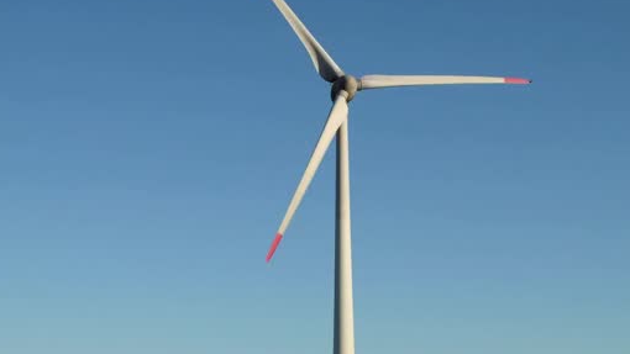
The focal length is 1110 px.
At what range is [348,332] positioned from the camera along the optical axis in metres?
59.4

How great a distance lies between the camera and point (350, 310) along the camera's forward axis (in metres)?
59.8

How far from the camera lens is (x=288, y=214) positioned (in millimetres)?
58625

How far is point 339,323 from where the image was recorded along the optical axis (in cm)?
5949

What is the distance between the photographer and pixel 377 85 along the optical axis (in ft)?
223

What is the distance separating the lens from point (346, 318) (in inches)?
2343
